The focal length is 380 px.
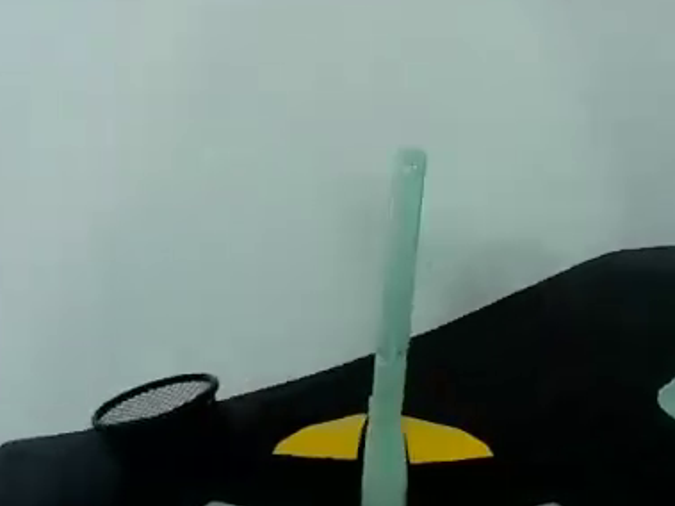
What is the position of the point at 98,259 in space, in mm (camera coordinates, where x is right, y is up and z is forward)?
(-320, -10, 428)

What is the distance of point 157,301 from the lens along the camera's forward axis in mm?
448

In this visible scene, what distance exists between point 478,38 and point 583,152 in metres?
0.317

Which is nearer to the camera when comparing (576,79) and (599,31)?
(599,31)

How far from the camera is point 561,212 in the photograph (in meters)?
0.608

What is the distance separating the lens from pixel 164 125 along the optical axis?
45.0 centimetres

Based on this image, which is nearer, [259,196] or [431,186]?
[259,196]

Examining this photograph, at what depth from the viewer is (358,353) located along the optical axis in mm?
509

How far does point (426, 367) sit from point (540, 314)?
0.566ft

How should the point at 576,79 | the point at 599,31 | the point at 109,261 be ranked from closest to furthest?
the point at 109,261
the point at 599,31
the point at 576,79

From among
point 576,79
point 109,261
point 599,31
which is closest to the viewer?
point 109,261

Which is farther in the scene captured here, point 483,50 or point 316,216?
point 483,50

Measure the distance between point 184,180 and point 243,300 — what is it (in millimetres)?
173

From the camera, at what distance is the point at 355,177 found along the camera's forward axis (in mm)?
514

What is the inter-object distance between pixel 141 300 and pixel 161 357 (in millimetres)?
78

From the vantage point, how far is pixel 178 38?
45.1cm

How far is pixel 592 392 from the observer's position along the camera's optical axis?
217mm

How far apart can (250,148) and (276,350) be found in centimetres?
26.8

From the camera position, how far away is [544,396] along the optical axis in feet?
0.800

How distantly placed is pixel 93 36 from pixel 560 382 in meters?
0.729

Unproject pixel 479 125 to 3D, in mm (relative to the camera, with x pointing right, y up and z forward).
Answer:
(233, 212, 567)

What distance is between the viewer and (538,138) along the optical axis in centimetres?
59.8

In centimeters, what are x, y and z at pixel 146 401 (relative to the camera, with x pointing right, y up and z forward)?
(-13.6, -10.3, 22.4)
